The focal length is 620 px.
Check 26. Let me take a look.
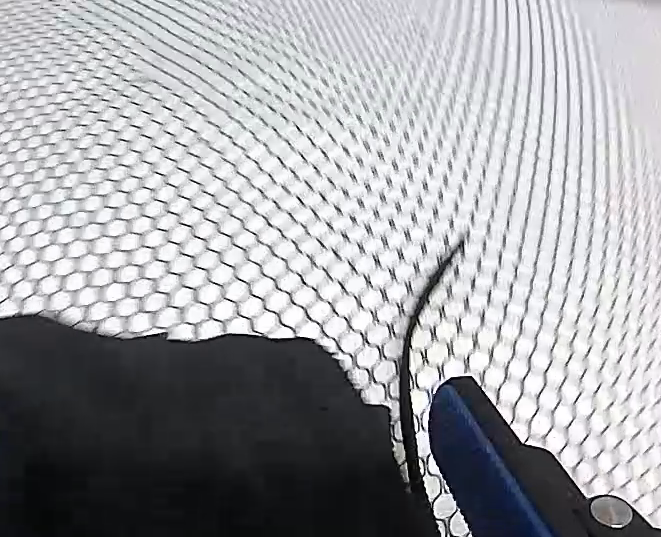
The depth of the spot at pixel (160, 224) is 25.4 centimeters.
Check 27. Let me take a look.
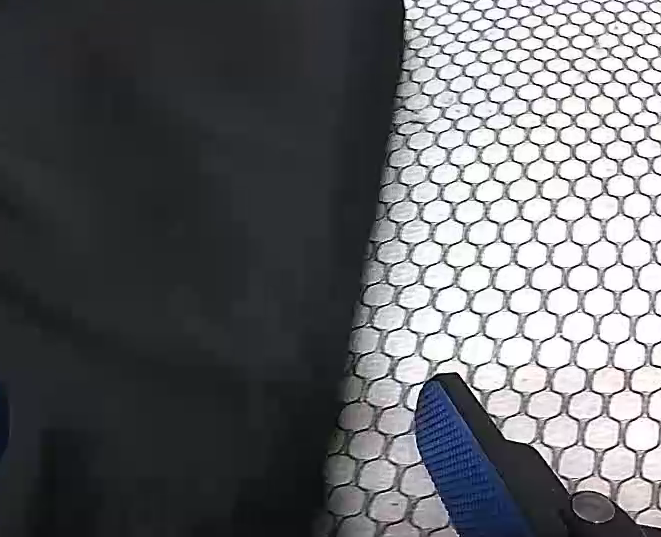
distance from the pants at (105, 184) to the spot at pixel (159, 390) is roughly 7.2 centimeters
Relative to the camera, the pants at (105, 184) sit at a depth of 18.5 centimeters.
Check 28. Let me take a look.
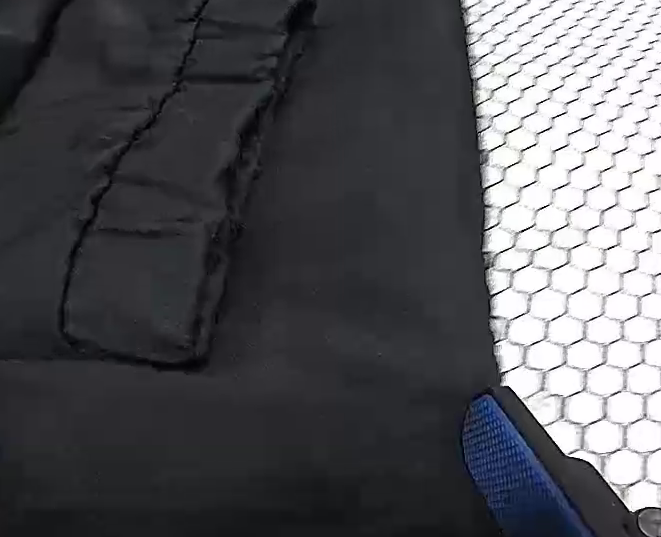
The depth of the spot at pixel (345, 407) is 13.8 centimeters.
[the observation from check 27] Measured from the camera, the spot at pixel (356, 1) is 21.2 centimeters away.
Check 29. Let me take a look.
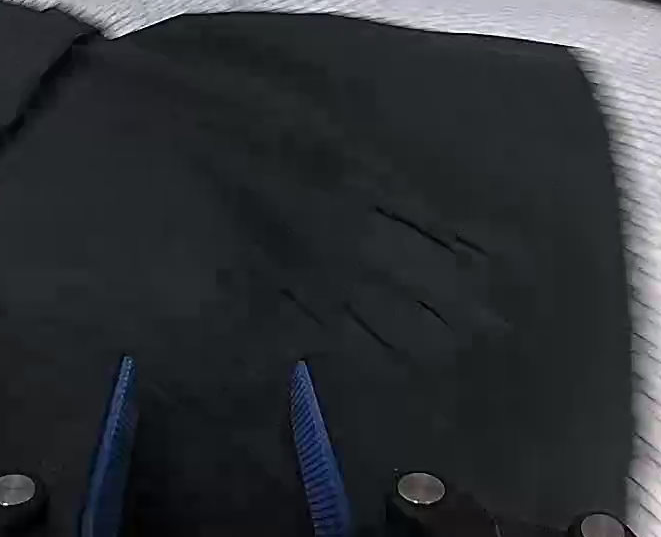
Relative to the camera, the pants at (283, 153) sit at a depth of 19.6 centimeters.
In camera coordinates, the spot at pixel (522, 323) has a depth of 17.0 centimeters.
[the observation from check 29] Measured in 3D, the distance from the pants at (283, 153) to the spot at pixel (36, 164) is 8.6 centimeters.
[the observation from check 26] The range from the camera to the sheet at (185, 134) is 28.7 centimeters.
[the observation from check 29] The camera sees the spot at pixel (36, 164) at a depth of 19.3 centimeters.
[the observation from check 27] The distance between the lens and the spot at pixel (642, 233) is 16.3 centimeters.
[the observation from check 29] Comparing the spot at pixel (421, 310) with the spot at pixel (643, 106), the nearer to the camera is the spot at pixel (421, 310).
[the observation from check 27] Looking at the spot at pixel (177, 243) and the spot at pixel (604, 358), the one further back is the spot at pixel (177, 243).
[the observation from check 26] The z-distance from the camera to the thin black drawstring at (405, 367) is 22.6 centimeters.
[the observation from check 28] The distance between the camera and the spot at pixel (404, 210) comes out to 17.0 centimeters.
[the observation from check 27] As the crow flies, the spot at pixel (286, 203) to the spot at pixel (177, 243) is 3.4 centimeters.
